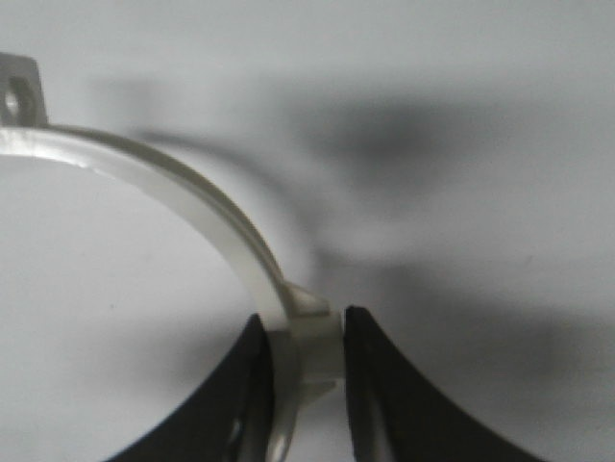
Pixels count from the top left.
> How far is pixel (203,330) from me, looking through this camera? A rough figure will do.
~161 millimetres
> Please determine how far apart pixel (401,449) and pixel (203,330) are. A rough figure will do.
~109 millimetres
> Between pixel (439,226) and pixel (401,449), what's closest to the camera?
Pixel (401,449)
